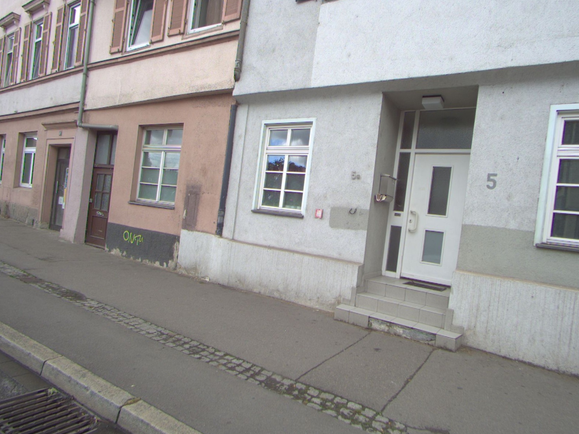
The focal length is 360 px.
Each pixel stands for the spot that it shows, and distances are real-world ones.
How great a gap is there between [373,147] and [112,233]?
6.88m

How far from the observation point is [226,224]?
23.7 feet

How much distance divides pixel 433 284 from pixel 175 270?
5216 mm

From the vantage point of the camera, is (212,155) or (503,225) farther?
(212,155)

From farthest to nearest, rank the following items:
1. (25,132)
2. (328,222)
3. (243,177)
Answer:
(25,132) → (243,177) → (328,222)

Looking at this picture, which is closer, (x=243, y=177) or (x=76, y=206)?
(x=243, y=177)

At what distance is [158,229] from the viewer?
8.26m

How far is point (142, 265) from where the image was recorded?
8.27m

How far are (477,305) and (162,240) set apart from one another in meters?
6.39

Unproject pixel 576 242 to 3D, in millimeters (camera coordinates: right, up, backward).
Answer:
(3458, -293, -4173)

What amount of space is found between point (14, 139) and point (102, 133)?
18.5 ft

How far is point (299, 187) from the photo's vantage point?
268 inches

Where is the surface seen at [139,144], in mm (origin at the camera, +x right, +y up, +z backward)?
(-3632, 1691, -8977)

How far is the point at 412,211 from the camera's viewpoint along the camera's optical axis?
605 cm

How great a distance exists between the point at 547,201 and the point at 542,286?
39.5 inches

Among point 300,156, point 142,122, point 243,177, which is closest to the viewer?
point 300,156

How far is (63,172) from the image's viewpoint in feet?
39.0

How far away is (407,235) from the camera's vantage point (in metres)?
6.13

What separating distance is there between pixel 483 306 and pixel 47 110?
12739mm

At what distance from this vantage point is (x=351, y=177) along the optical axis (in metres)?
5.80

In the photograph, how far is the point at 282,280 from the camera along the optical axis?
20.4 feet

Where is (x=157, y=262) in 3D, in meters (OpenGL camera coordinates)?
(-2.95, -0.98, -8.23)

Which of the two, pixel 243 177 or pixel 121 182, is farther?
pixel 121 182
